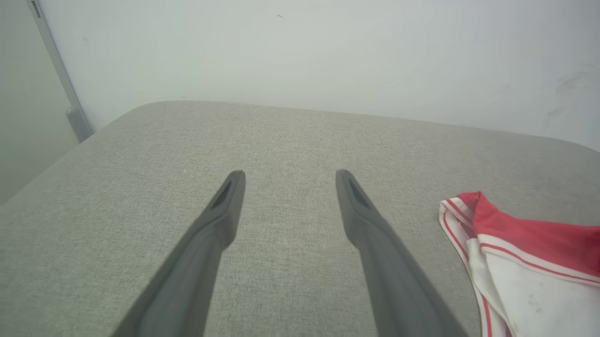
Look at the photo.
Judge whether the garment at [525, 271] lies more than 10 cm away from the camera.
Yes.
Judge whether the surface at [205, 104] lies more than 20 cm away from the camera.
Yes.
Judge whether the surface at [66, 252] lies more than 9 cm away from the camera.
Yes.
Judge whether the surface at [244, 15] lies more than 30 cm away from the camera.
Yes.
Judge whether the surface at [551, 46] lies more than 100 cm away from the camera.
No.
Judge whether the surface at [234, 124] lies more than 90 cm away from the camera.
No.
